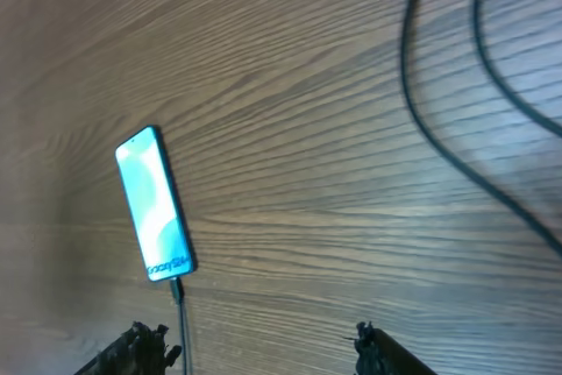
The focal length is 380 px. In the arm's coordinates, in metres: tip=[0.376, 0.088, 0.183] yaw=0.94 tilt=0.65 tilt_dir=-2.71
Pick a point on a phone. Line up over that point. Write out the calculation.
Phone: pixel (140, 153)
Spot straight below the gripper: (425, 230)
Error right in the image ≈ -0.288 m
Error up in the image ≈ 0.051 m
Image right, in the arm's axes = (cos(yaw), sin(yaw)) = (cos(0.94), sin(0.94)) = (0.590, 0.808)
Image up, in the arm's axes = (-sin(yaw), cos(yaw)) = (-0.808, 0.590)
Move = error right * image right + error up * image up = -0.288 * (0.590, 0.808) + 0.051 * (-0.808, 0.590) = (-0.211, -0.203) m
New position = tip + move = (0.376, 0.088) + (-0.211, -0.203) = (0.165, -0.115) m
Distance to move = sqrt((-0.211)^2 + (-0.203)^2) = 0.293 m
Lined up to begin with (within 0.02 m)? 0.293 >= 0.02, so no
